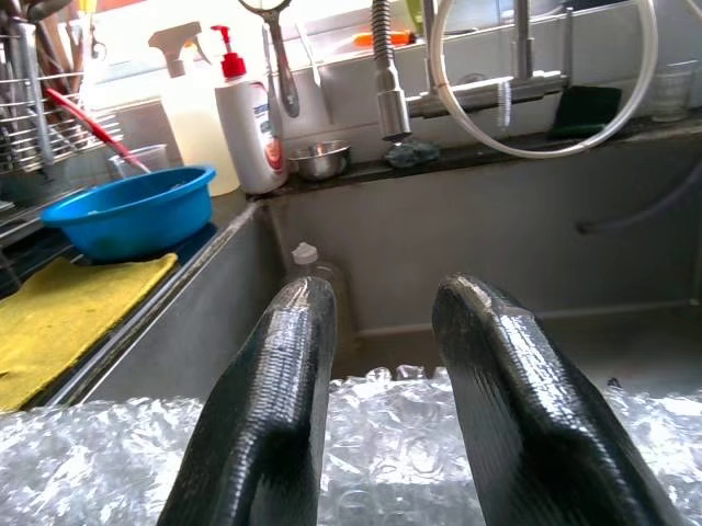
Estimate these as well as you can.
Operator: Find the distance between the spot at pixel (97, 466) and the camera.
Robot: 14.1 centimeters
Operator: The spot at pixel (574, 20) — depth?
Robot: 49.1 centimeters
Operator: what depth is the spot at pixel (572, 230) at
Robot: 53.0 centimeters
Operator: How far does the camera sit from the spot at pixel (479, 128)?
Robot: 52.9 centimeters
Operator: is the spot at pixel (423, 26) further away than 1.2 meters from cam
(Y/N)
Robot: N
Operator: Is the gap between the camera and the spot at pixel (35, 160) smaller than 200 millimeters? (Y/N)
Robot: N
